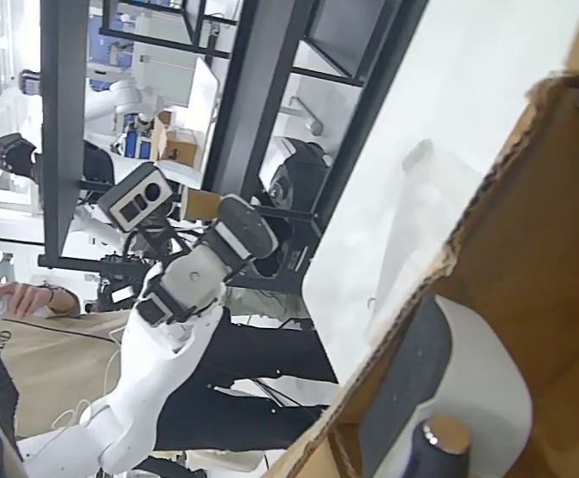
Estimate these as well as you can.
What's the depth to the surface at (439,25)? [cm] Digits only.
50.1
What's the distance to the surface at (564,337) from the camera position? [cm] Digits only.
27.2
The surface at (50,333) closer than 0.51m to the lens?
no
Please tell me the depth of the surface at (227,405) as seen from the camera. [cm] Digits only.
98.5
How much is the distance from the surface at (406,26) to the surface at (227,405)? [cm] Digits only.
96.3
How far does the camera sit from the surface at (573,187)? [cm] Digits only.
19.9
